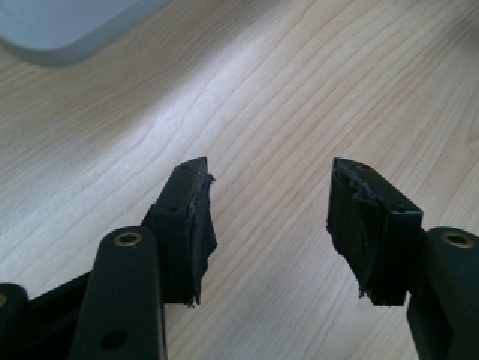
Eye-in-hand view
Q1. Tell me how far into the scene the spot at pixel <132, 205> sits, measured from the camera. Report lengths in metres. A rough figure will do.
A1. About 0.14 metres

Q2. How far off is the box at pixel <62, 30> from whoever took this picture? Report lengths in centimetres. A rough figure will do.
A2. About 14 centimetres

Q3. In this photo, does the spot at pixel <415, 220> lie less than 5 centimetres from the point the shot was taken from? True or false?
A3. False

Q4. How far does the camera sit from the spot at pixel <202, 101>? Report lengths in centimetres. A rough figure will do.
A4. About 16 centimetres

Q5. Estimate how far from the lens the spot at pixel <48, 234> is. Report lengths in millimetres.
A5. About 126 millimetres

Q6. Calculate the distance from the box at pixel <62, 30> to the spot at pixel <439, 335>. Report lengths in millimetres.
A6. About 164 millimetres

